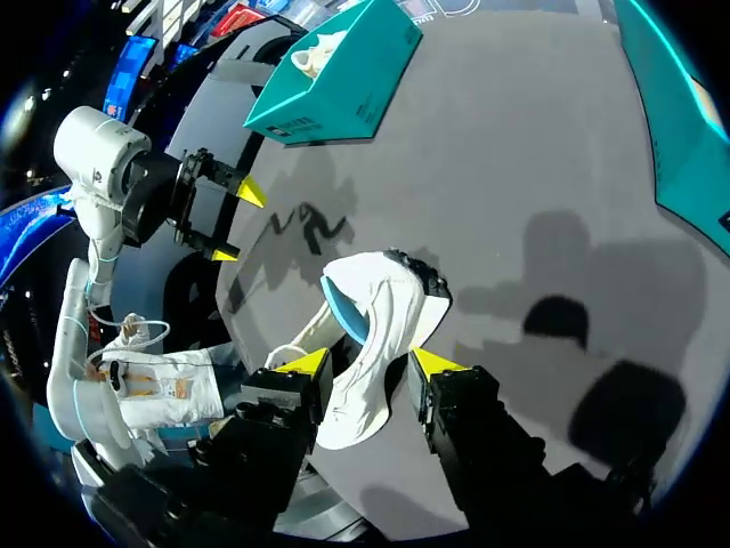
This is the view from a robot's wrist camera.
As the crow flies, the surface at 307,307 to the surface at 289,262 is 11 centimetres.
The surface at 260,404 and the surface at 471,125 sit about 33 centimetres from each other.
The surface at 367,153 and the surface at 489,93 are 21 centimetres apart.
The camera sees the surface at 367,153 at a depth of 36 centimetres.
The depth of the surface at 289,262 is 47 centimetres.
